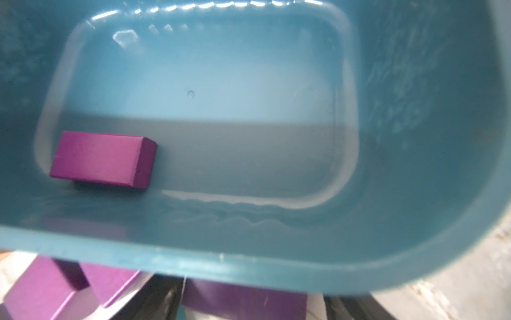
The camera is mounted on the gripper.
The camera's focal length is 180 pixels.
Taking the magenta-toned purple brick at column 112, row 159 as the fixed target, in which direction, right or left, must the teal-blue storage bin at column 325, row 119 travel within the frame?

left

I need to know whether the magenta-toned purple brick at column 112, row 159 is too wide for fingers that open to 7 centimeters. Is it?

no

